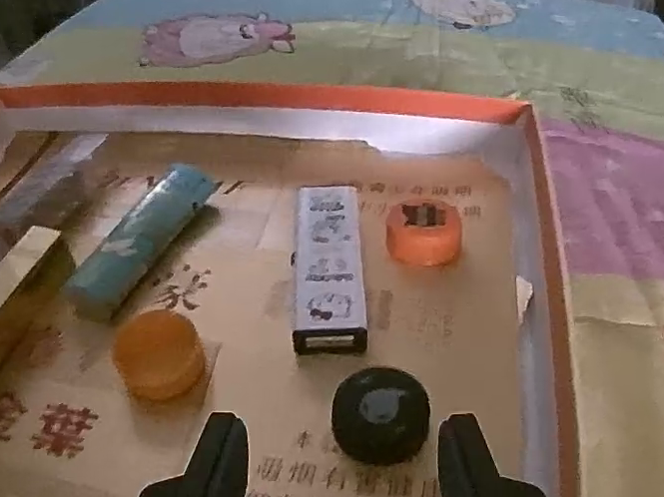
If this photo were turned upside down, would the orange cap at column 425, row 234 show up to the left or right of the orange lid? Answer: left
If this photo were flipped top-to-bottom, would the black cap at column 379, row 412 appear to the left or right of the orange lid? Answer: right
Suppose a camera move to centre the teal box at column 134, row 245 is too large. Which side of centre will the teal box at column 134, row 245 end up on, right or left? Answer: right
